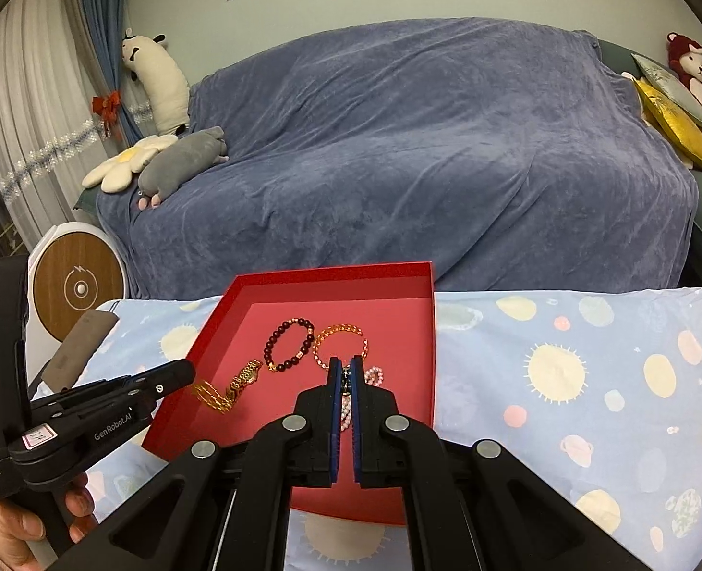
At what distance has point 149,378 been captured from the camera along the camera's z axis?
147mm

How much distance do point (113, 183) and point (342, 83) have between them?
1020mm

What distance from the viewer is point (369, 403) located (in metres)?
0.092

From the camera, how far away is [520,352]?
0.808 ft

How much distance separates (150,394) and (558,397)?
30.2 cm

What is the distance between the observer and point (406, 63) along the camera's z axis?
851mm

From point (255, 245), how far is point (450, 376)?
2.407ft

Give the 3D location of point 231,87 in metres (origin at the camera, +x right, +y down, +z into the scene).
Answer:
(-0.583, -0.980, 1.133)

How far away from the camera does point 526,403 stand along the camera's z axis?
0.203 metres

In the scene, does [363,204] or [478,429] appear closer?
[478,429]

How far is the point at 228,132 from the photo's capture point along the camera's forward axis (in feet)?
3.897

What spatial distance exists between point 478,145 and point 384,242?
1.225ft

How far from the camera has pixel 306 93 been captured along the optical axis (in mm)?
964

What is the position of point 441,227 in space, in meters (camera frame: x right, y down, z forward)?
(0.217, -0.140, 0.678)

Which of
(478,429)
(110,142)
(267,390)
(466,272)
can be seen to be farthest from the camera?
(110,142)

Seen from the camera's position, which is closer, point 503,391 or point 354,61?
point 503,391

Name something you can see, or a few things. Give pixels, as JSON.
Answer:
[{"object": "red tray", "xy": [429, 341]}, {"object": "thick gold chain", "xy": [211, 395]}]

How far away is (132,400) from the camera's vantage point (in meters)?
0.106
